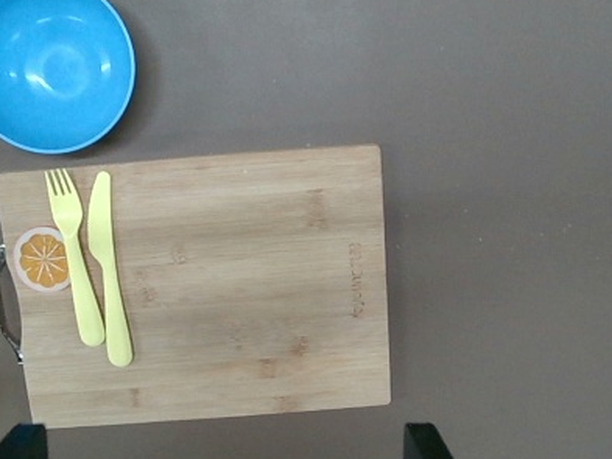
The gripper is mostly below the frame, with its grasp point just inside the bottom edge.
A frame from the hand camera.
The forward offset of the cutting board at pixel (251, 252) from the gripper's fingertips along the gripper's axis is 36 cm.
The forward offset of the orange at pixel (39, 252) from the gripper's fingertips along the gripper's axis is 36 cm.
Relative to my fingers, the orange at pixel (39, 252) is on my left.
